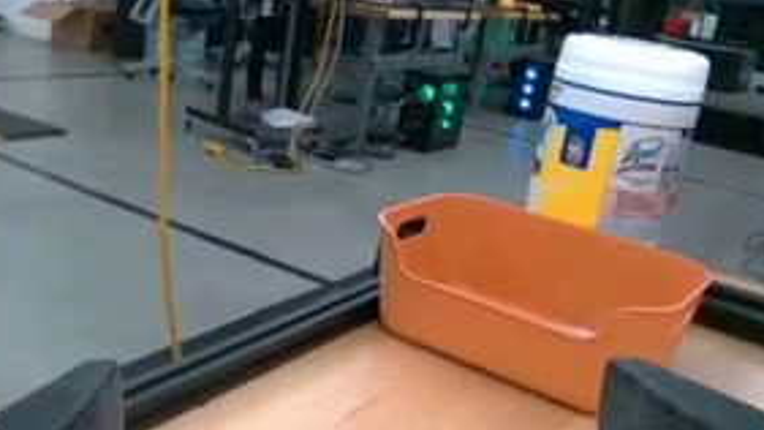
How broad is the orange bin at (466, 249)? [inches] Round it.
about 7 inches
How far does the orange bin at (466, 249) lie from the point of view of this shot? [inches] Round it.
about 27 inches
